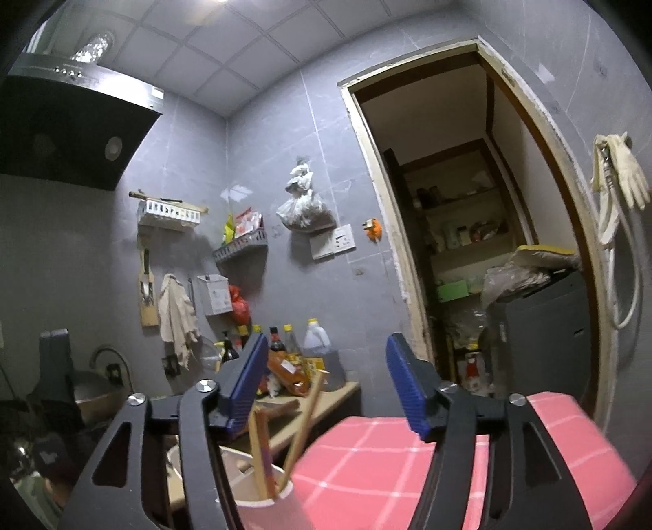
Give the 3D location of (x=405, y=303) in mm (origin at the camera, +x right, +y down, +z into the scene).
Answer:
(260, 101, 767)

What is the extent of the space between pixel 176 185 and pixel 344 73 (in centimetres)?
95.2

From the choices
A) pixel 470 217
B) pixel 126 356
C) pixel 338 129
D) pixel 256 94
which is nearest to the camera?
pixel 126 356

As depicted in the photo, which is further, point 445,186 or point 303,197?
point 445,186

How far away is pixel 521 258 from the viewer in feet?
3.029

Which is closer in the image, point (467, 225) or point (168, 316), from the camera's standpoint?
point (168, 316)

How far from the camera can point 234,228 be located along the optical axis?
1.071 m

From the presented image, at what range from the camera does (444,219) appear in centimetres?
188.5

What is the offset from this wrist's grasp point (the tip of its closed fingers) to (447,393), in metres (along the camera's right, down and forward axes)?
(0.045, 0.009, -0.052)

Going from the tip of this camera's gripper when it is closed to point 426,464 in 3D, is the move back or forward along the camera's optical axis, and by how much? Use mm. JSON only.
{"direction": "forward", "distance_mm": 129}

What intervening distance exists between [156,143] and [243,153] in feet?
1.604

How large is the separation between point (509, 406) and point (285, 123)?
1.292 m

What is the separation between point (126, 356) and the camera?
2.017ft

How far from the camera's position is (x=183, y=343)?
0.786 m

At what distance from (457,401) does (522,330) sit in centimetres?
112.3

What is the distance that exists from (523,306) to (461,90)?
1.426 metres

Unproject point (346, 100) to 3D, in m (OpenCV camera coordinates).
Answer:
(0.100, -0.748, 0.908)

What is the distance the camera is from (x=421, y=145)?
5.999 feet

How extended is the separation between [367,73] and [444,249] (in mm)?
1466

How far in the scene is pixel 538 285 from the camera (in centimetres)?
85.8

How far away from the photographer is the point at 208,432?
6.2 cm

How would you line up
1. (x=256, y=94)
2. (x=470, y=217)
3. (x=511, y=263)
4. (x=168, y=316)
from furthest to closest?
(x=470, y=217), (x=256, y=94), (x=511, y=263), (x=168, y=316)

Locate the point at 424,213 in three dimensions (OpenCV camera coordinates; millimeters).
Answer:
(841, -487, 1939)

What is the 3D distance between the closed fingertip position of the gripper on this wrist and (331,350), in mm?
707

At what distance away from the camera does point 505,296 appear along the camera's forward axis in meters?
0.982

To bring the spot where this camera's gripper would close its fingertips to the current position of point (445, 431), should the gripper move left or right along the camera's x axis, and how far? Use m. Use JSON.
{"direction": "right", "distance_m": 0.038}

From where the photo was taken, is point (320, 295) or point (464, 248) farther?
point (464, 248)
